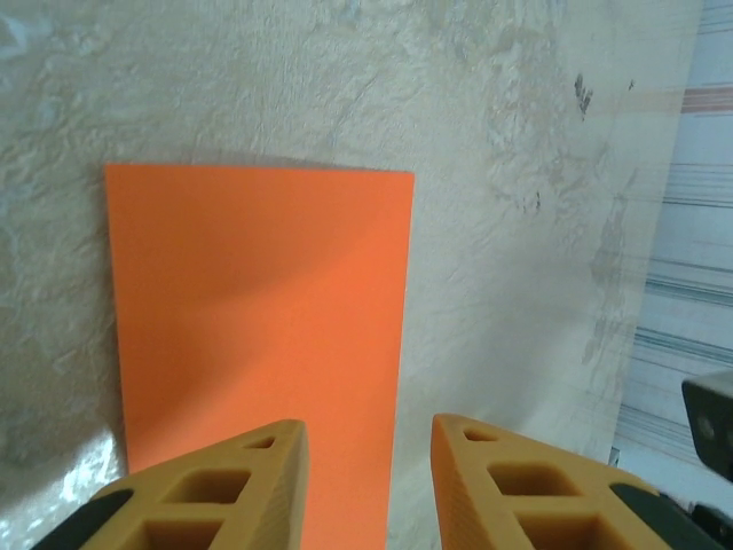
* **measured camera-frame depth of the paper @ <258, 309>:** 11.4 cm
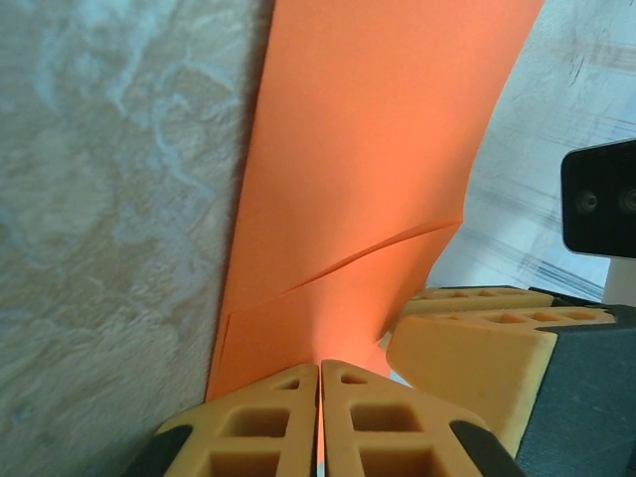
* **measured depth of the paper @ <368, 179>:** 7.9 cm
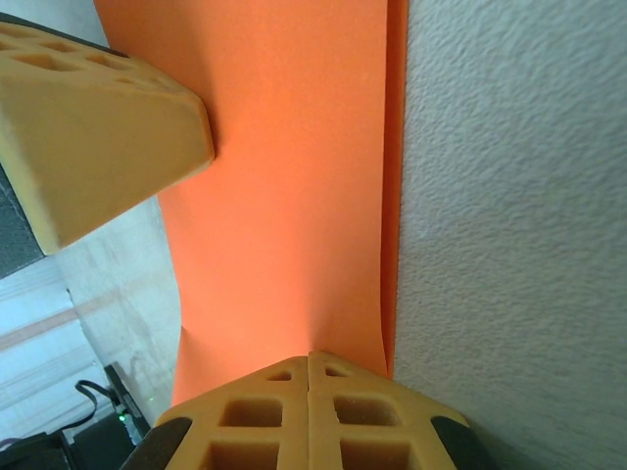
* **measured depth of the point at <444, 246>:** 5.1 cm
